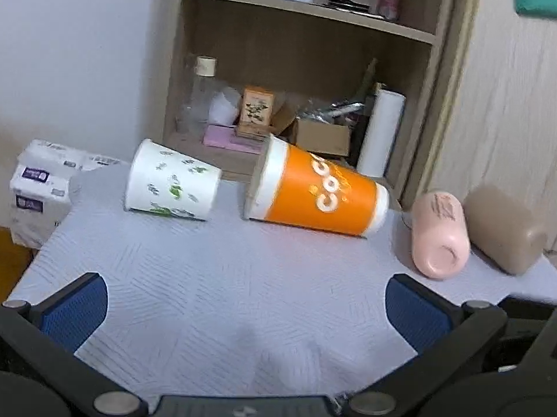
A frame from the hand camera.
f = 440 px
If someone behind the camera can't find the orange cup at <295, 188>, should I say check to the left or right of the tan bottle at <503, 228>?
A: right B: left
B: left
Reading the image from right to left, which do you come to first, the orange cup at <295, 188> or the tan bottle at <503, 228>?
A: the tan bottle B: the orange cup
A: the tan bottle
Pulling the pink bottle at <438, 225> to centre it in the picture: is the leading edge its left or right side?
A: left B: right
A: left
If we want the leaf-print paper cup at <170, 183> and the pink bottle at <438, 225> less likely to touch, which way should the pink bottle at <438, 225> be nudged sideways in the picture, right or left?
A: left B: right
B: right
